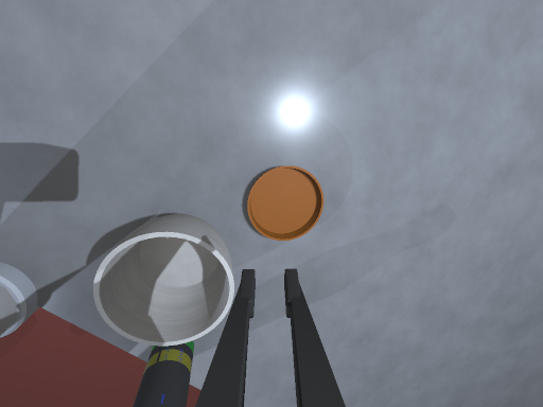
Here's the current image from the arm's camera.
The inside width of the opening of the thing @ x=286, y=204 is 88 millimetres.
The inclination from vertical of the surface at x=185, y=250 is 90°.
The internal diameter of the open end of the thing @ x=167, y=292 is 111 millimetres.
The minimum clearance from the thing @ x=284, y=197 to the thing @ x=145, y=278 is 38 millimetres.
